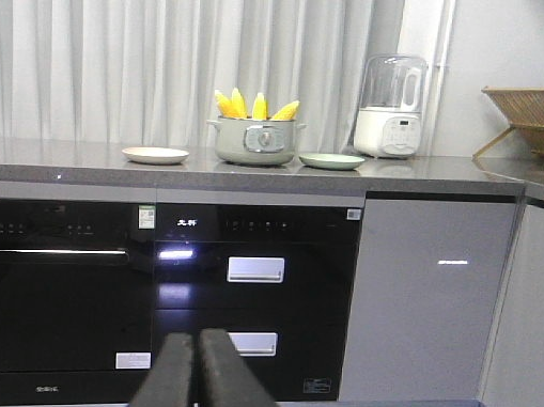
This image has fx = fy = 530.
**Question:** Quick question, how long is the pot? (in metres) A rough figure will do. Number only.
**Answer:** 0.2

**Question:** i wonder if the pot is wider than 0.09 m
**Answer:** Yes.

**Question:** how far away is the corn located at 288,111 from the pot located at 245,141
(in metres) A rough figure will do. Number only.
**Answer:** 0.2

